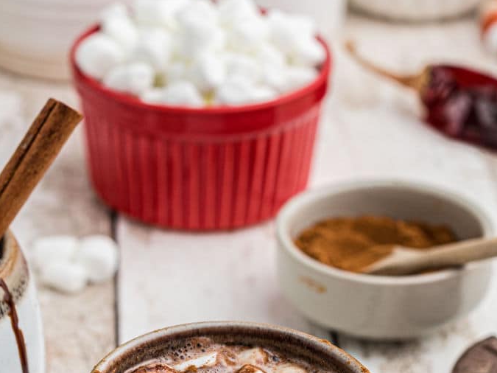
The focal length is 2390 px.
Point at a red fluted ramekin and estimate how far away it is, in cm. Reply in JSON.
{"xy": [200, 155], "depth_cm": 92.2}
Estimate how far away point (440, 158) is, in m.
1.004
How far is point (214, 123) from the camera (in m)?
0.912
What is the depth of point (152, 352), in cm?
69.0
